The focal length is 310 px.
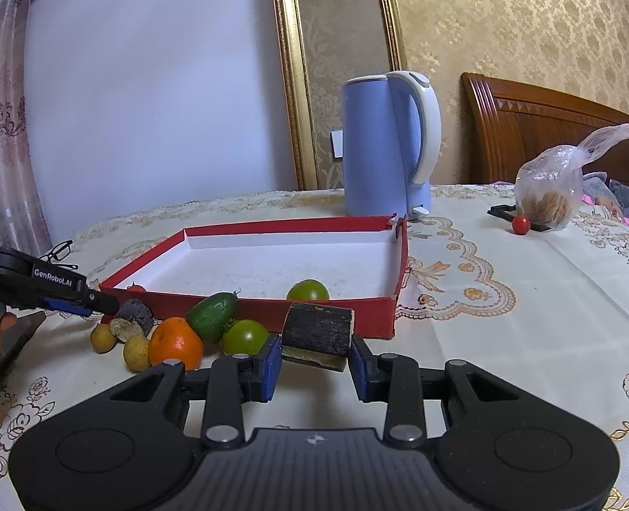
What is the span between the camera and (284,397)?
0.176 m

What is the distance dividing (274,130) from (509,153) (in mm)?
831

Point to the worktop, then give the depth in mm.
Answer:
(506, 335), 195 mm

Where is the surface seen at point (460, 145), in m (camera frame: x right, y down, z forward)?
(0.529, -0.405, 1.003)

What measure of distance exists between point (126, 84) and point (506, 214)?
4.191ft

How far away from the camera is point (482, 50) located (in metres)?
0.876

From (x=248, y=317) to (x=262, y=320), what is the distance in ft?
0.036

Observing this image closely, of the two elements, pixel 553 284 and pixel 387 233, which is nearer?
pixel 553 284

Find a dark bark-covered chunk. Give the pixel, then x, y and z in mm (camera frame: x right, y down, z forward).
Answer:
(318, 335), at (2, 34, 132)

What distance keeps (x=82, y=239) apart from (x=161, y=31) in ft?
2.686

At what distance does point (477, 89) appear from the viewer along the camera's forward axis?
87.4cm

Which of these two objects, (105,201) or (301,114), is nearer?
(301,114)

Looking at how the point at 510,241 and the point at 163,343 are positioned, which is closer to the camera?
the point at 163,343

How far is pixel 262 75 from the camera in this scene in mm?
946

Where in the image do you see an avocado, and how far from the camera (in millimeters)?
[211, 315], 206 millimeters

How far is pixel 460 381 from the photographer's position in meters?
0.074

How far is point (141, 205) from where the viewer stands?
1.080 meters

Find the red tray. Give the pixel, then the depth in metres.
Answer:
(384, 313), 0.208 metres

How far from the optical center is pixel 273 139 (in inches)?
40.54

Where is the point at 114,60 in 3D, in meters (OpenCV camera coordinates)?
(-0.780, -0.777, 0.863)

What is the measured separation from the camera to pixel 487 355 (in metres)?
0.181
